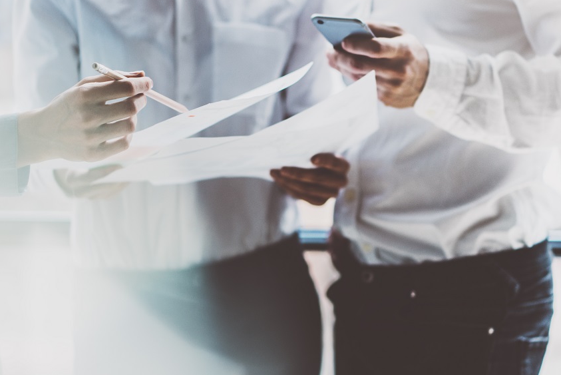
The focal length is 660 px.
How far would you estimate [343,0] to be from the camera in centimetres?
113

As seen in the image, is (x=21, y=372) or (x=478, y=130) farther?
(x=21, y=372)

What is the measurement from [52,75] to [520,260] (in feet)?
2.72

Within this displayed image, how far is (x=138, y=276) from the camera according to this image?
3.81ft

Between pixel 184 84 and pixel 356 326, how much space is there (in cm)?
50

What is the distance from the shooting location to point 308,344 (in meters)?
1.18

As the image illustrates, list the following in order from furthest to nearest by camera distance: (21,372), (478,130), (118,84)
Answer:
(21,372) > (478,130) > (118,84)

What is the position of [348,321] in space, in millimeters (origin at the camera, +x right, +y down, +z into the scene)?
(116, 228, 1107)

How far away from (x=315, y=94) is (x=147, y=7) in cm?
33

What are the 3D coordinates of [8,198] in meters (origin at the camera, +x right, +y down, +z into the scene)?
(-0.67, 0.03, 1.64)

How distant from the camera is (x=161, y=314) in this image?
1162 millimetres

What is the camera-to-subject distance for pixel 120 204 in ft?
3.79

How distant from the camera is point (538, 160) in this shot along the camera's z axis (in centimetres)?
100

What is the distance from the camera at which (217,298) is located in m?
1.15

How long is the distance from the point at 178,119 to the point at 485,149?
1.61 feet

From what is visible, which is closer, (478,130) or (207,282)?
(478,130)

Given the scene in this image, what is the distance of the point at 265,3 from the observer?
1.16m

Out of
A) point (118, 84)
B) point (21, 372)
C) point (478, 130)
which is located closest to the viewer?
point (118, 84)

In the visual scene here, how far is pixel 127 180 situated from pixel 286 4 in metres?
0.41

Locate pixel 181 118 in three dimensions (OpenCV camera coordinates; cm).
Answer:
(-11, -8, 75)

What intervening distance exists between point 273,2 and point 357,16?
6.6 inches

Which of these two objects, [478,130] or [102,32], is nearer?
[478,130]

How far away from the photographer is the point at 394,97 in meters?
0.86
